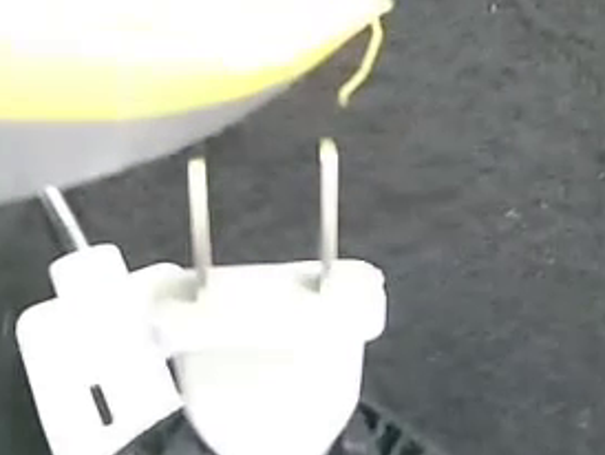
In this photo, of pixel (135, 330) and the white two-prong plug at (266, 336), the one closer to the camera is the white two-prong plug at (266, 336).
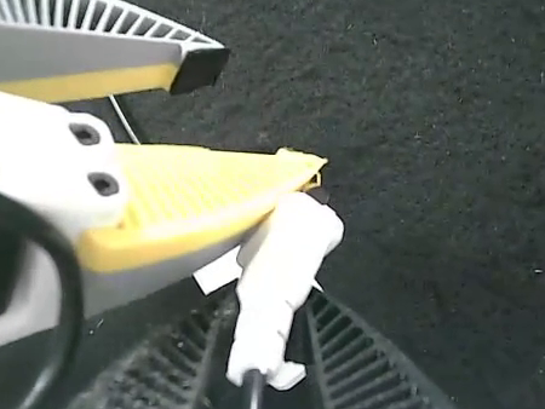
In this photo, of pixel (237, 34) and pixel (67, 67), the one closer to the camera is pixel (67, 67).
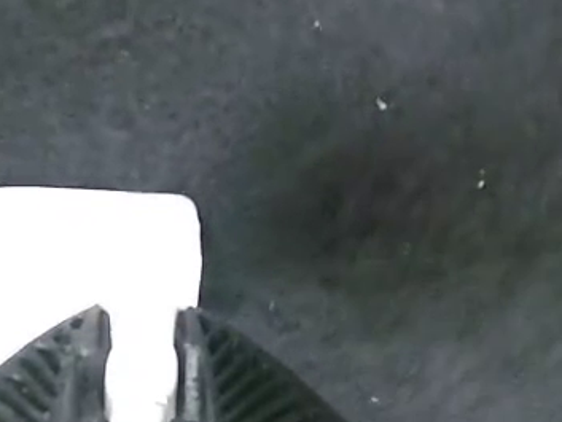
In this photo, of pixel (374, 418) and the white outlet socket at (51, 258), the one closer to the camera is the white outlet socket at (51, 258).
